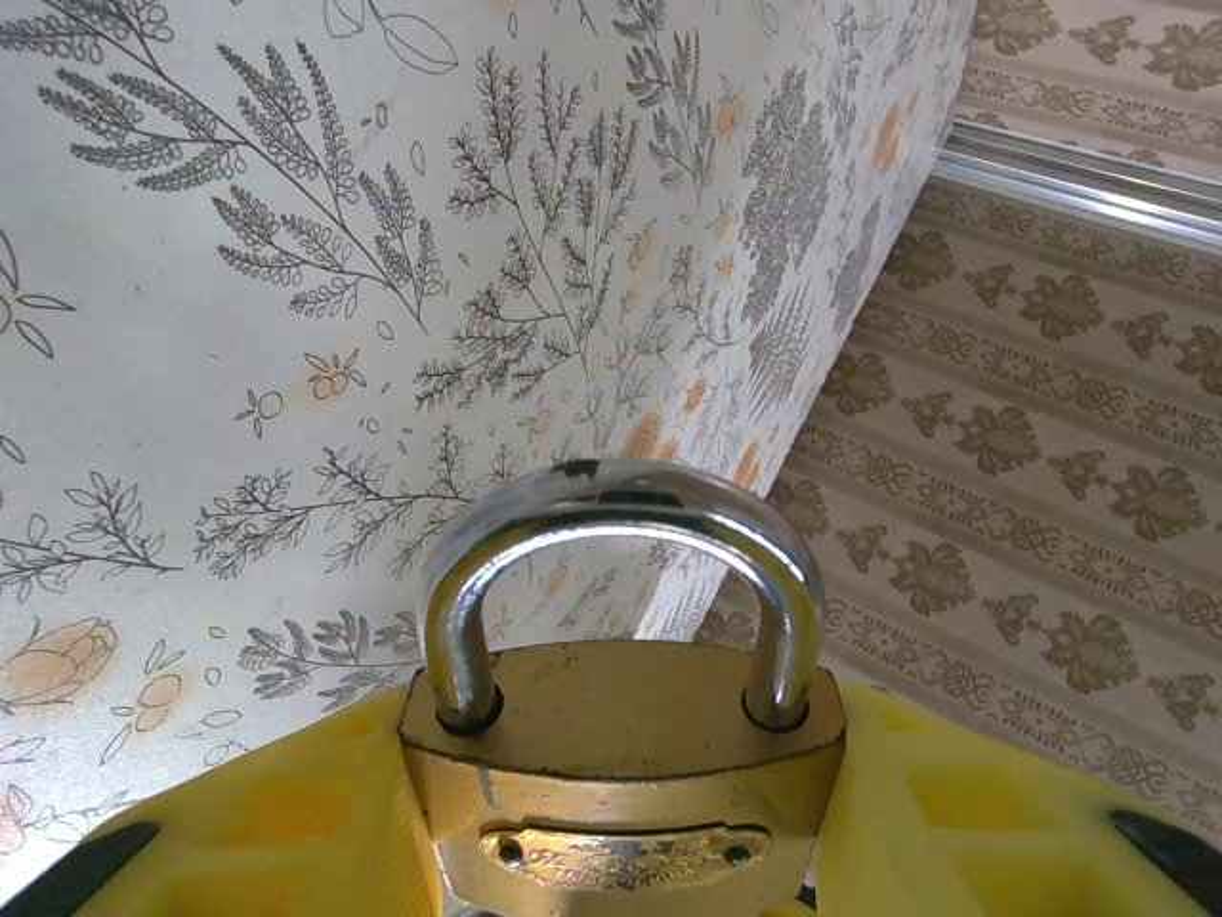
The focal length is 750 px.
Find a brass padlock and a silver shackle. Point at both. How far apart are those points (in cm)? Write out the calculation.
Brass padlock: at (608, 778), depth ~ 7.6 cm
Silver shackle: at (569, 501), depth ~ 7.0 cm
Difference across the image ~ 2.9 cm
Depth difference = 7.6 - 7.0 = 0.6 cm
Distance = sqrt(difference across the image**2 + depth difference**2) = sqrt(2.9**2 + 0.6**2) = 3.0 cm
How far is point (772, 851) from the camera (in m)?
0.084
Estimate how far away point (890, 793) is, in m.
0.067
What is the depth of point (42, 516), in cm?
11.6
